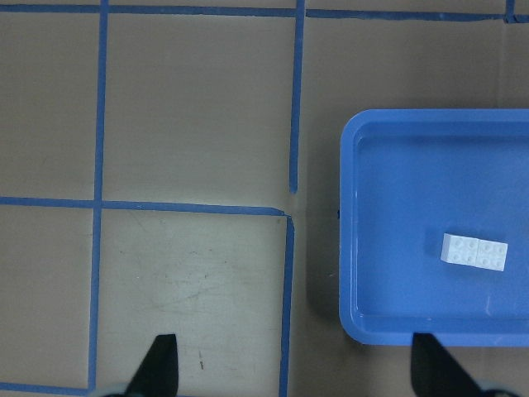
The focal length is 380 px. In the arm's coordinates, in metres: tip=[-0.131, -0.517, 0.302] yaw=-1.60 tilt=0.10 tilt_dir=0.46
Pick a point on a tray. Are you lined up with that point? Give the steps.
Tray: pixel (425, 174)
Spot straight below the gripper: (288, 241)
Gap right in the image ≈ 0.164 m
Gap up in the image ≈ 0.082 m
Image right, in the arm's axes = (cos(yaw), sin(yaw)) = (cos(-1.60), sin(-1.60)) = (-0.029, -1.000)
Image up, in the arm's axes = (-sin(yaw), cos(yaw)) = (1.000, -0.029)
Move = gap right × image right + gap up × image up = 0.164 × (-0.029, -1.000) + 0.082 × (1.000, -0.029) = (0.077, -0.166) m
Target = tip + move = (-0.131, -0.517) + (0.077, -0.166) = (-0.054, -0.683) m
Length of the move = √(0.077² + (-0.166)²) = 0.183 m
Lined up (within 0.02 m)? 0.183 ≥ 0.02, so no
